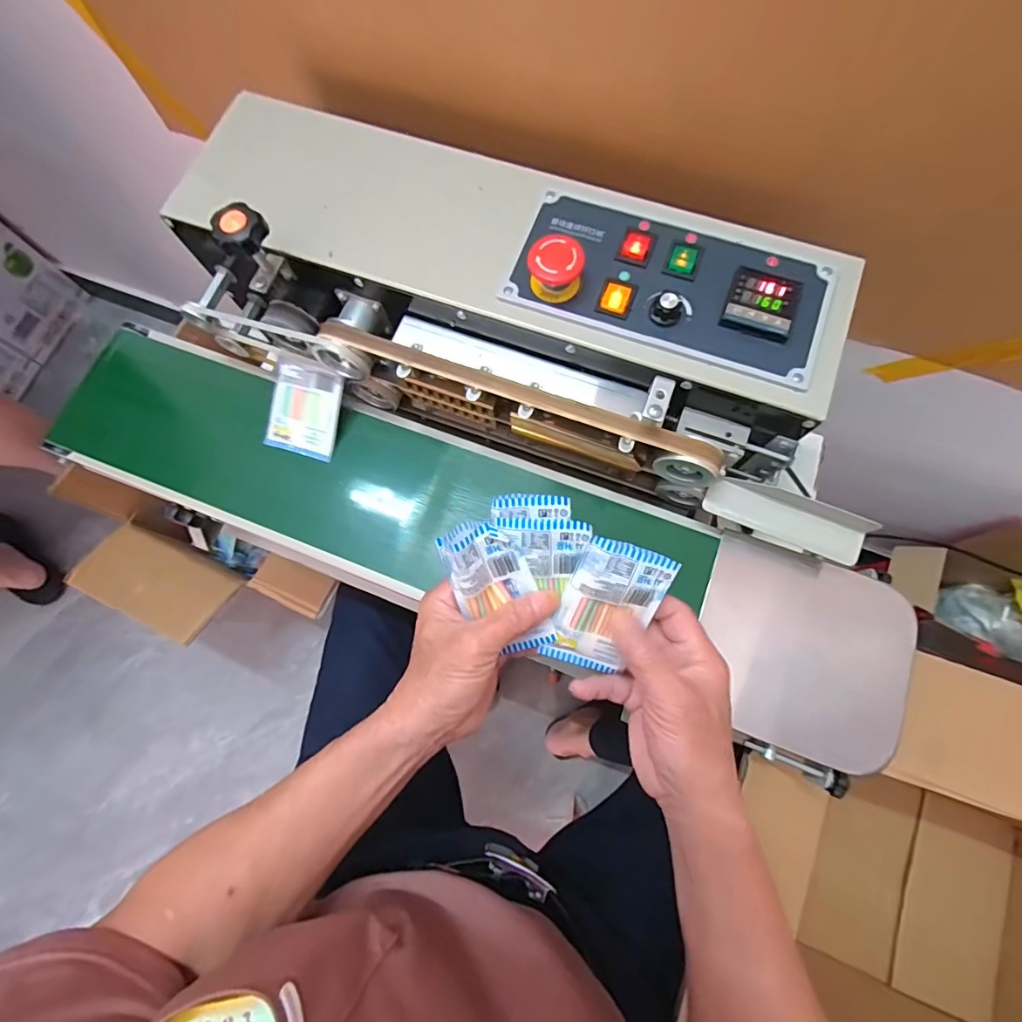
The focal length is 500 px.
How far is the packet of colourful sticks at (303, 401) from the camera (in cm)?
46.0
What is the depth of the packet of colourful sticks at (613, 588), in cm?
35.0
